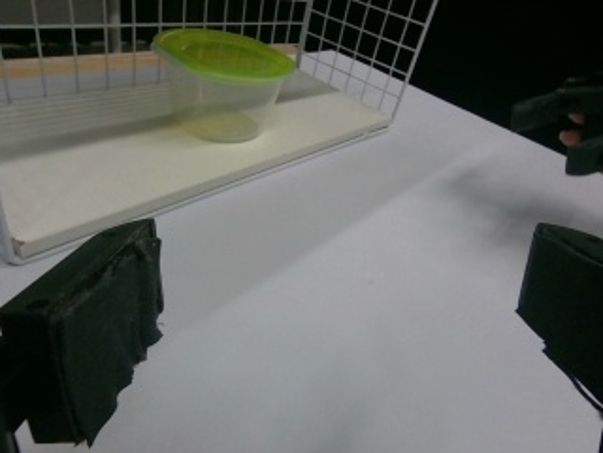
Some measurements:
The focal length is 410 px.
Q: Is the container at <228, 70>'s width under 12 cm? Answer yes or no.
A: Yes
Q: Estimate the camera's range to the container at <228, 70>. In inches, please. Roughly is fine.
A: About 11 in
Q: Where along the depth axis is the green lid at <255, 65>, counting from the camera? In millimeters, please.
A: About 323 mm
